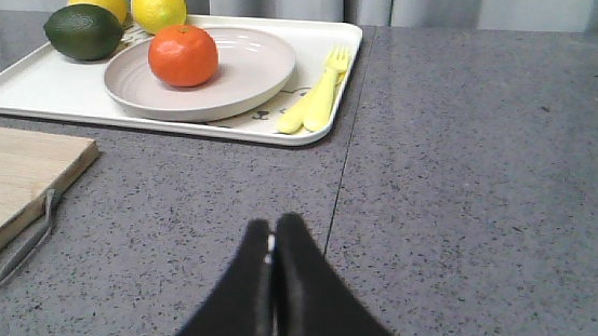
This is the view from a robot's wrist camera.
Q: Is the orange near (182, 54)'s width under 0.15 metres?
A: Yep.
